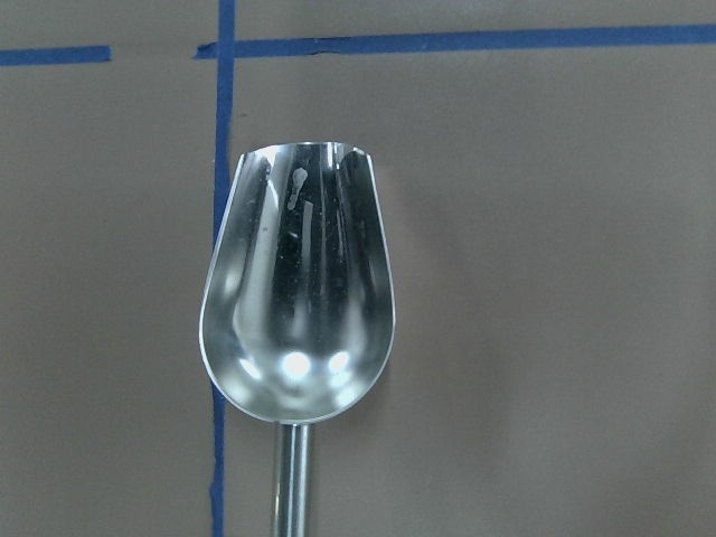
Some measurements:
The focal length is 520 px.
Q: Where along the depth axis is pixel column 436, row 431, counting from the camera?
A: 0.288 m
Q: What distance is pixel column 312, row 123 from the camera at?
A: 0.292 m
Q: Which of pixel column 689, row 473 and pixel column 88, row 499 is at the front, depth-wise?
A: Pixel column 689, row 473
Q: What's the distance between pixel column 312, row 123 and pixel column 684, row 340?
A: 0.230 m
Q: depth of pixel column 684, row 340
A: 0.269 m
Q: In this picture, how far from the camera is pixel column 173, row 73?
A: 0.303 m
